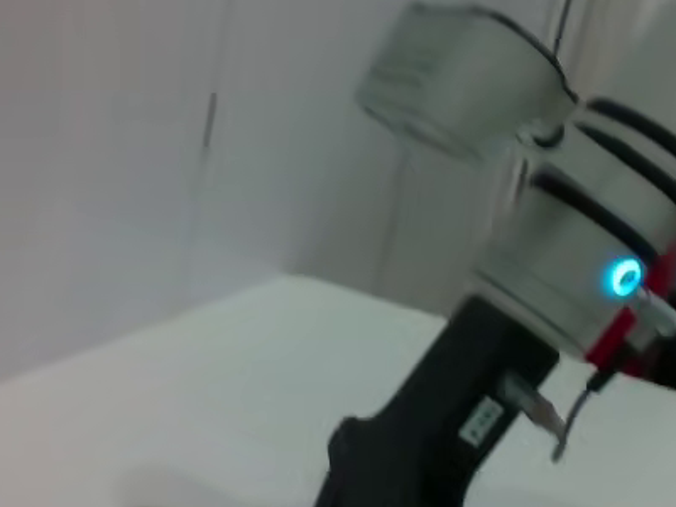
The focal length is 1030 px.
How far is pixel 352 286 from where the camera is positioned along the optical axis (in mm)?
965

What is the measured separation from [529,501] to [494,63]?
0.274 meters

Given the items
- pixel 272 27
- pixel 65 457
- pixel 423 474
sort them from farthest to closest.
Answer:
pixel 272 27
pixel 65 457
pixel 423 474

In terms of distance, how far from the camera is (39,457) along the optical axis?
47.8 cm

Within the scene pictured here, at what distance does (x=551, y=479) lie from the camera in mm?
558

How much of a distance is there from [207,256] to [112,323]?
0.102 metres

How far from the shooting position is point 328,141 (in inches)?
32.62

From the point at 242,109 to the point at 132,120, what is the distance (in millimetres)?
119

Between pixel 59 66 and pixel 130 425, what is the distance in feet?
0.599

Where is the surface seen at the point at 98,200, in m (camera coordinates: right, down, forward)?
(-0.132, -0.029, 0.579)

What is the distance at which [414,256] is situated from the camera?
1.108 metres

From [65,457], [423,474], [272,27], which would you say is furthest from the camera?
[272,27]

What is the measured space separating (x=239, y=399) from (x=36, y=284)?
12.5 cm

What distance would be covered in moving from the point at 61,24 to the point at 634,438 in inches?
16.26

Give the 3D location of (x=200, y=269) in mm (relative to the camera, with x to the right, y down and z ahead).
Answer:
(-93, 11, 703)

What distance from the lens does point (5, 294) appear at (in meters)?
0.532

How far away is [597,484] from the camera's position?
1.841 ft

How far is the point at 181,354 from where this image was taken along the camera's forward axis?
633 mm

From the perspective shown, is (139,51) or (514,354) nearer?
(514,354)

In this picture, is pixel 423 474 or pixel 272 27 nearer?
pixel 423 474

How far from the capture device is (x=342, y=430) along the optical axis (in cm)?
37.4

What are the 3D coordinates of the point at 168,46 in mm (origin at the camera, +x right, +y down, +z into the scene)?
(-96, -118, 598)

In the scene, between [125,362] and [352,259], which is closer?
[125,362]
